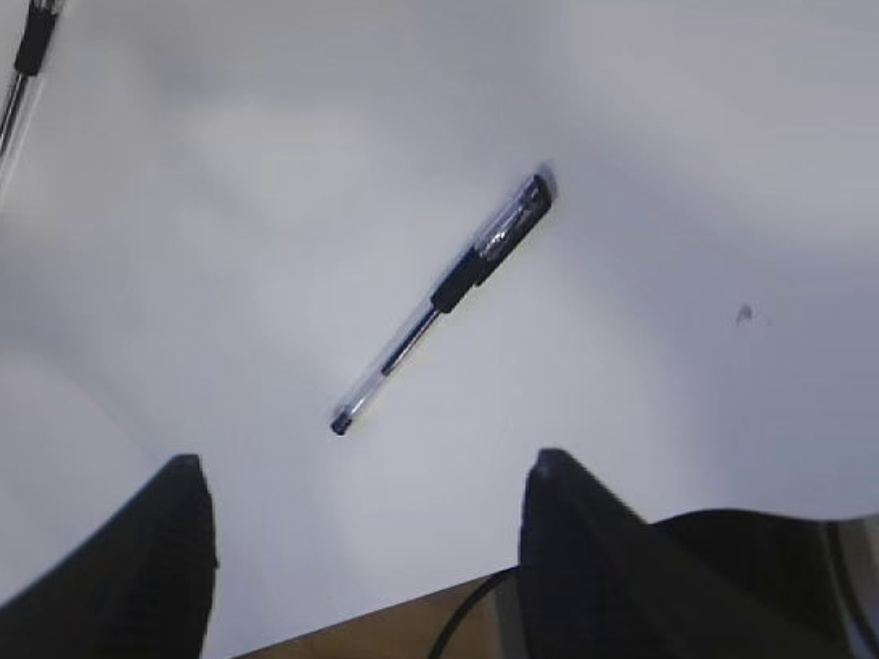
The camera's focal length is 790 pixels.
The left-right offset of the pen located at (505, 230) with respect to the end effector is 5.9 centimeters right.
Ignoring sideways offset, the pen located at (505, 230) is ahead of the fingertips along the gripper's pointing direction by 18.9 centimeters.
